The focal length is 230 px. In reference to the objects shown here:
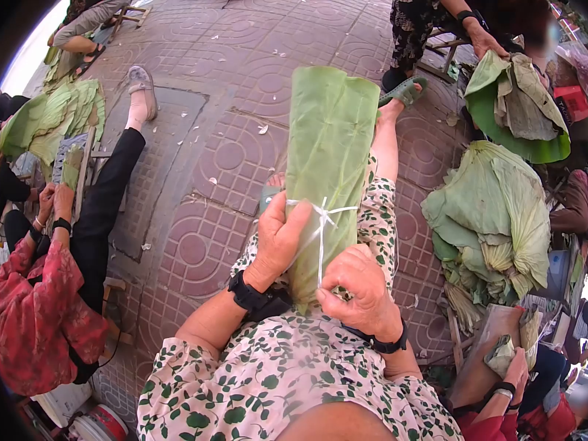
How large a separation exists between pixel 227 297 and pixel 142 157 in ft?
2.297

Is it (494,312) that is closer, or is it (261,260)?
(261,260)

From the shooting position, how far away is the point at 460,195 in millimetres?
628

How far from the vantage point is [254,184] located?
2.250ft

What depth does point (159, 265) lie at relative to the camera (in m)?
0.655

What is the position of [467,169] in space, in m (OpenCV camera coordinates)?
(0.623, -0.199, 0.634)

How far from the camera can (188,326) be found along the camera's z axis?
30.8 centimetres

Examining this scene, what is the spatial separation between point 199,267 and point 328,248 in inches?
19.97

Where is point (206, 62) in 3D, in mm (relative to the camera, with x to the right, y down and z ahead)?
(-375, -646, 712)

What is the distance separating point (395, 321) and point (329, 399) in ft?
0.456

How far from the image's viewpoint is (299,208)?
0.290 meters

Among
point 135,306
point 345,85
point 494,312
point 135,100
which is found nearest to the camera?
point 345,85

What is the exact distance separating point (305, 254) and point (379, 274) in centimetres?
10.4

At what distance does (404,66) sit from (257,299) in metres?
0.944

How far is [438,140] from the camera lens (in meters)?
0.789

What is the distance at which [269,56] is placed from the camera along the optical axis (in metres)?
0.736

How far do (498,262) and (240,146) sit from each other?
92.0cm

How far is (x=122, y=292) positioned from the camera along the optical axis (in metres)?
0.627

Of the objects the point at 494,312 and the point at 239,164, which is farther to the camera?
the point at 239,164

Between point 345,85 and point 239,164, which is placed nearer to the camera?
point 345,85

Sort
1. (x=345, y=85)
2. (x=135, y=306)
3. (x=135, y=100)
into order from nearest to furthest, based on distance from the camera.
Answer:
(x=345, y=85) < (x=135, y=100) < (x=135, y=306)

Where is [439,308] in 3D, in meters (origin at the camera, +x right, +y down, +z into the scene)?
(0.577, 0.348, 0.719)

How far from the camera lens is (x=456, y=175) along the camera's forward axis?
2.190 feet
